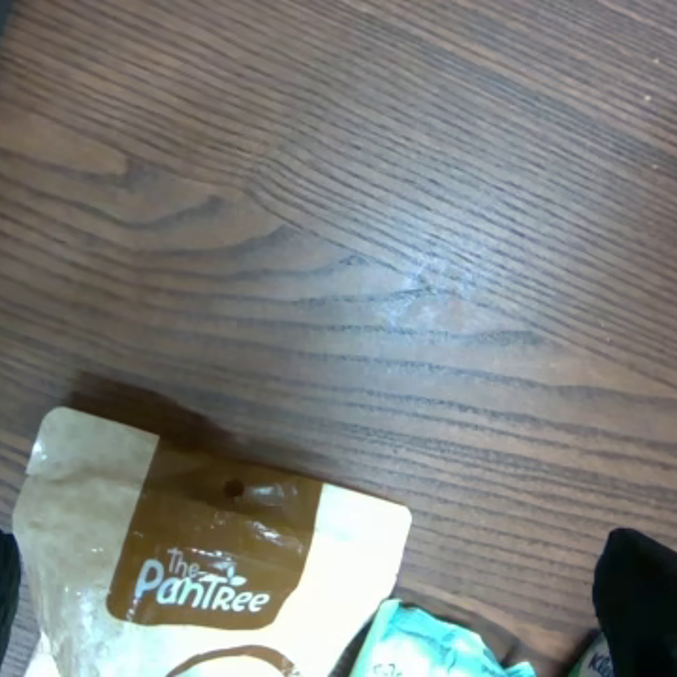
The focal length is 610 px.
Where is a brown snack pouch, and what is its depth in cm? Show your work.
Location: (211, 563)
Edges: (13, 527), (362, 628)
Size in the image = √((362 - 13)² + (628 - 527)²) = 363 px
Actual size ≈ 14.4 cm
Depth = focal length · actual size / size in the image = 610 · 14.4 / 363 = 24.2 cm
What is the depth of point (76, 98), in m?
0.24
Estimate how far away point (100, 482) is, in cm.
22.7
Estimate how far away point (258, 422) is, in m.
0.26
